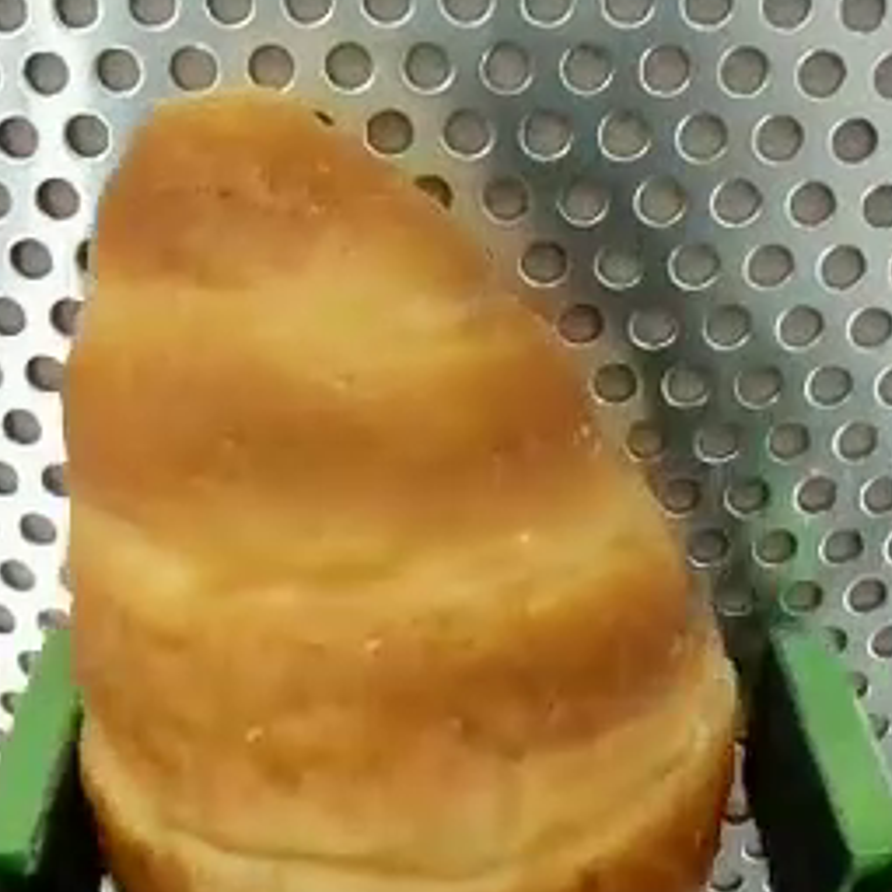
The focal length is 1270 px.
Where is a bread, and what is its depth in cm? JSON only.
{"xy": [407, 680], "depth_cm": 9.8}
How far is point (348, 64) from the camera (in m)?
0.13
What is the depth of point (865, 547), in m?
0.14
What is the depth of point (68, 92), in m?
0.13
